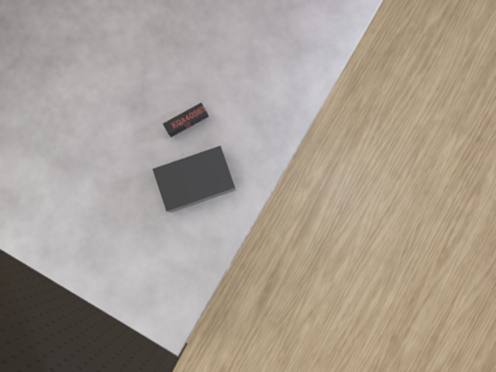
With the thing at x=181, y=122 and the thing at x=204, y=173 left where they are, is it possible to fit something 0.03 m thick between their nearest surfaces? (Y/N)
Y.

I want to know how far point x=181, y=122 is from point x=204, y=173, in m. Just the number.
0.08

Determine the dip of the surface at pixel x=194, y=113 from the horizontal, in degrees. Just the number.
1

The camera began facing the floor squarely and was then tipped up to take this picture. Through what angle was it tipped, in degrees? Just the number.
6

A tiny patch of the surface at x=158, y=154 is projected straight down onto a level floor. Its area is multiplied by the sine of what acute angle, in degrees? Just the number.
90

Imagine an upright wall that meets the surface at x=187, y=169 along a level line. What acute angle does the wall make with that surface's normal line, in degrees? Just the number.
0

